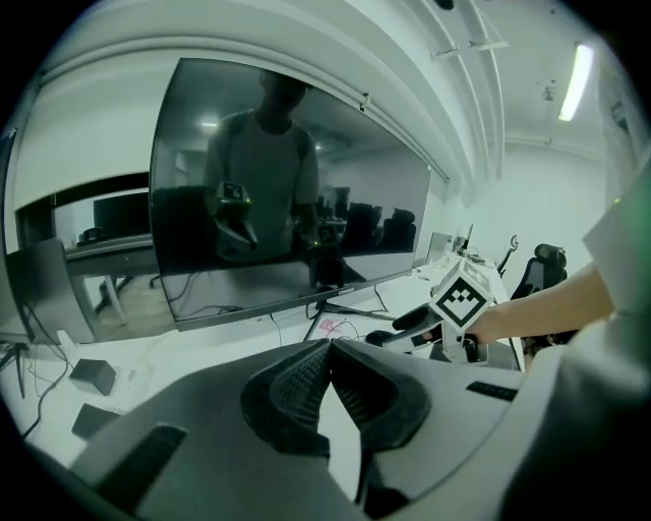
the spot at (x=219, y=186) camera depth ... 14.4 centimeters
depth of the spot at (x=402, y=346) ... 23.1 centimeters
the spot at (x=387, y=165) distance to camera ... 28.6 centimeters
